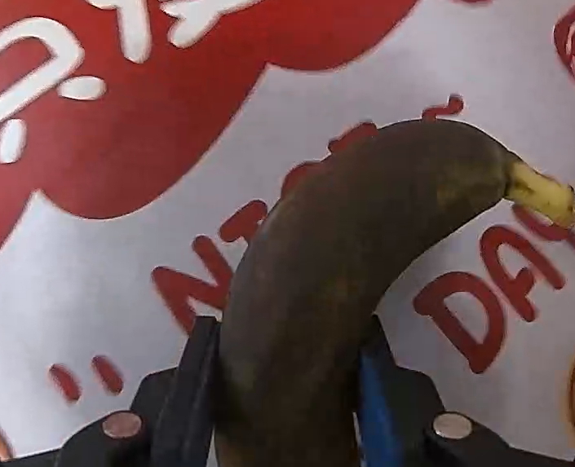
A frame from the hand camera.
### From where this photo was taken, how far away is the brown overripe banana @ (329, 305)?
Estimated at 10.4 centimetres.

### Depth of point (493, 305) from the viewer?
The depth is 14.8 centimetres.

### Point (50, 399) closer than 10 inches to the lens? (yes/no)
yes

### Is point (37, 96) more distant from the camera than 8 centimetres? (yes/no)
yes

